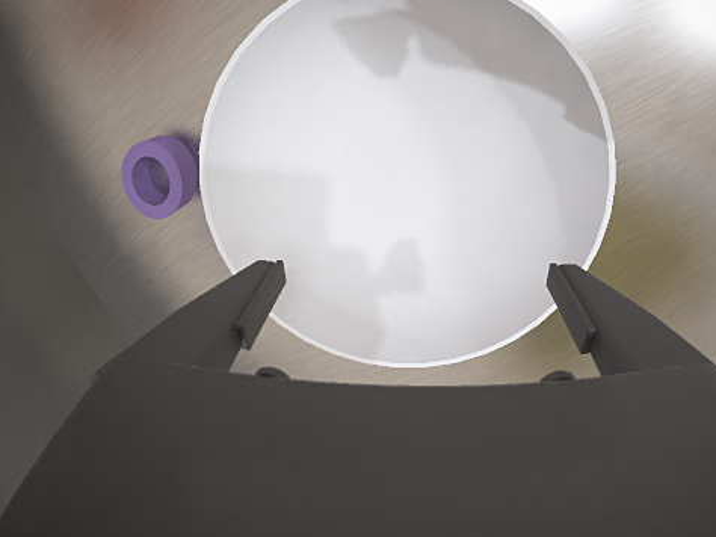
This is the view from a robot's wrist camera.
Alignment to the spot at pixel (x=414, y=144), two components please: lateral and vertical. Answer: Left: 2 millimeters, up: 10 millimeters.
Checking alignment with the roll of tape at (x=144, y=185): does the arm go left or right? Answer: Left.
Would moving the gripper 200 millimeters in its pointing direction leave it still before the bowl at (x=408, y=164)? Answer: No.
